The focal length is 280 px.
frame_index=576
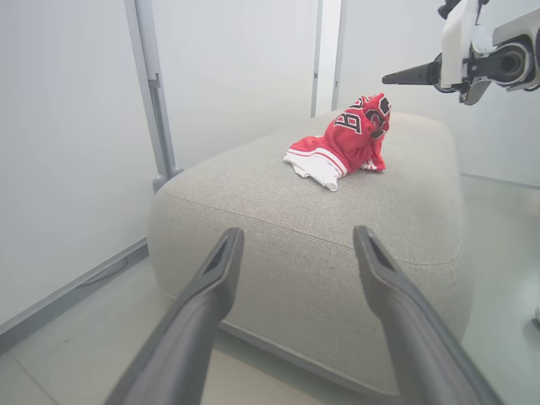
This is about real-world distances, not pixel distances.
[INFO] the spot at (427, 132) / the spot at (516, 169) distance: 0.62 metres
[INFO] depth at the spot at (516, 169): 1.01 metres
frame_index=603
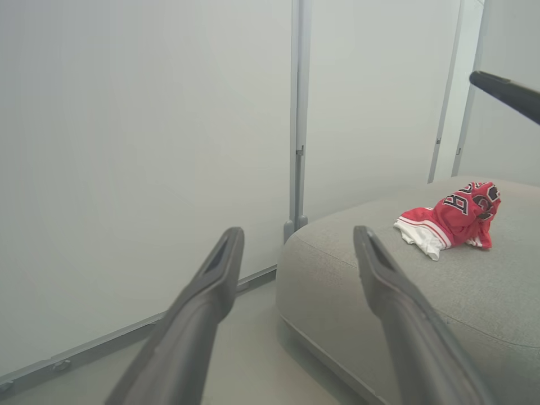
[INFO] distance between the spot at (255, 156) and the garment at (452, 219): 0.52 metres
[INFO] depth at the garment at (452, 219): 0.47 metres
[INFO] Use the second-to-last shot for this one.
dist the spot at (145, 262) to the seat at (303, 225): 0.60 metres
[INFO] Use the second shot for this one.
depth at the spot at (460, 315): 0.35 metres
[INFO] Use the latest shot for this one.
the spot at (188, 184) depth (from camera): 0.70 metres
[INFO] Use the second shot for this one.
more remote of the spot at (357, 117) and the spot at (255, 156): The spot at (357, 117)
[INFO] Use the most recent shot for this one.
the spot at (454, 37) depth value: 1.10 metres
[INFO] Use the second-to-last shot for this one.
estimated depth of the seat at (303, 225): 0.36 metres
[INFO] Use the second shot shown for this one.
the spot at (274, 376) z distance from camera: 0.64 metres
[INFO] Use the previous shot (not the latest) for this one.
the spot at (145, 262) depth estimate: 0.80 metres
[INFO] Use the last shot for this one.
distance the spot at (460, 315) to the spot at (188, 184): 0.61 metres
